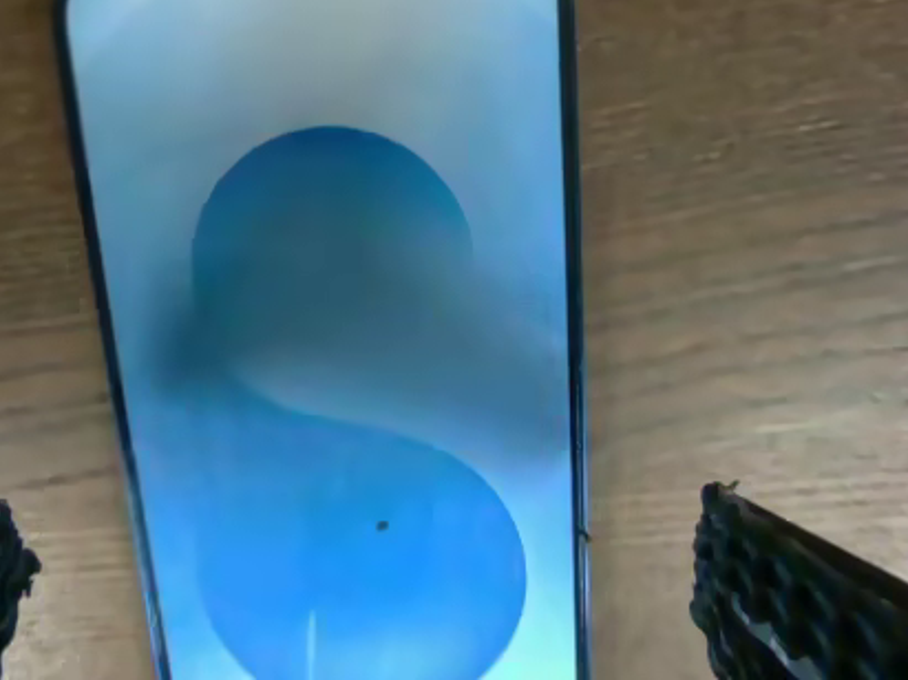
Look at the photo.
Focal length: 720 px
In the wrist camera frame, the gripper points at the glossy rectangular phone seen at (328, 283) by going up.
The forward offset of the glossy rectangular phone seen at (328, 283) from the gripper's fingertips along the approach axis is 0.032 meters.
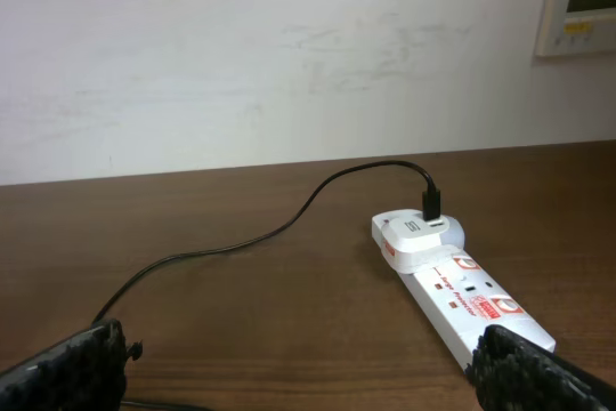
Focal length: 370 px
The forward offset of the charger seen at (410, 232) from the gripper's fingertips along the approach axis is 0.214 meters.
